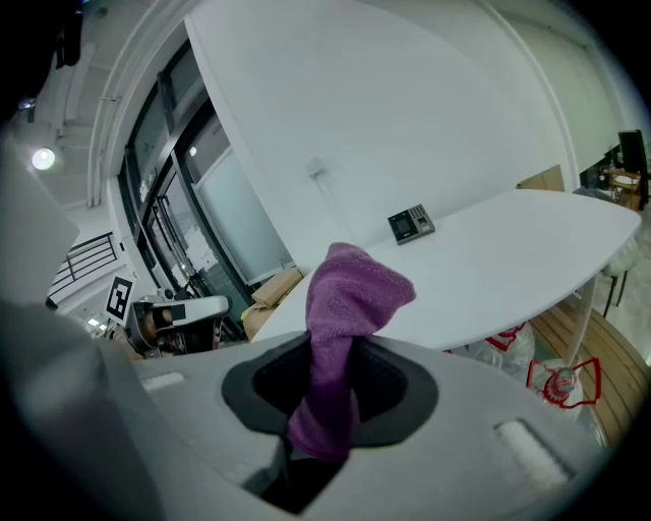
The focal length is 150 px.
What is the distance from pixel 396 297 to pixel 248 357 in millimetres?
92

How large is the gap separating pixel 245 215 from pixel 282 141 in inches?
32.39

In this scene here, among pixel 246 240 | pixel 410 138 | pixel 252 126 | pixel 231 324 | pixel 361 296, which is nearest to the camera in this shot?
pixel 361 296

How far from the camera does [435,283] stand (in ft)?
0.994

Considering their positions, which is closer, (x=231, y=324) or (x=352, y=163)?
(x=352, y=163)

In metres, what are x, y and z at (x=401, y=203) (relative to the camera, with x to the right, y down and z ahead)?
(0.382, -0.286, 0.724)

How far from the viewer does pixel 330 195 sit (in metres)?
0.792

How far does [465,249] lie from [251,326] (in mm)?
1043

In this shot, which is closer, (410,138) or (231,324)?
(410,138)

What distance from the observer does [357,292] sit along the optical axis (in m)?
0.097

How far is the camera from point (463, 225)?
0.443 metres

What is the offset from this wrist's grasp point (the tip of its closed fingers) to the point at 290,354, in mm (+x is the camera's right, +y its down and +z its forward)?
(-13, 0, -32)

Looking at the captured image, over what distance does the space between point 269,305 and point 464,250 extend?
800 mm

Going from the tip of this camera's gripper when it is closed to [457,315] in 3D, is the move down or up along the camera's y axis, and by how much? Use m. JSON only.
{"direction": "down", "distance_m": 0.045}

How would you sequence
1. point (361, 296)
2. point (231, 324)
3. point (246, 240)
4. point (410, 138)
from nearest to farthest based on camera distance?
point (361, 296) < point (410, 138) < point (246, 240) < point (231, 324)

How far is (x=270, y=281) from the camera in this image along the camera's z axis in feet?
2.988

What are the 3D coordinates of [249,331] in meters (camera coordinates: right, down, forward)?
(-0.468, 0.441, 0.817)

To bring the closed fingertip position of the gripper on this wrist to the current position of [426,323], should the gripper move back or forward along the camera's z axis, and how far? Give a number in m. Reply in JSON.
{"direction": "forward", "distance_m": 0.126}

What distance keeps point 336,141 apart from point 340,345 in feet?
2.893

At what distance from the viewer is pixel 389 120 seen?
583mm

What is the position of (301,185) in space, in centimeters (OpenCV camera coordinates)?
(-14.3, -40.3, 80.1)

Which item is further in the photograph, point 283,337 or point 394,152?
point 394,152

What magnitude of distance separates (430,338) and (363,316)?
0.199 metres

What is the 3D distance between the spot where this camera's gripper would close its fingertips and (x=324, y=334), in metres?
0.018

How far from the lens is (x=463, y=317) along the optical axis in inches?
7.64

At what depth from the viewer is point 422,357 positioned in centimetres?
6.2

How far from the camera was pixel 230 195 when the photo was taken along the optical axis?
50.45 inches
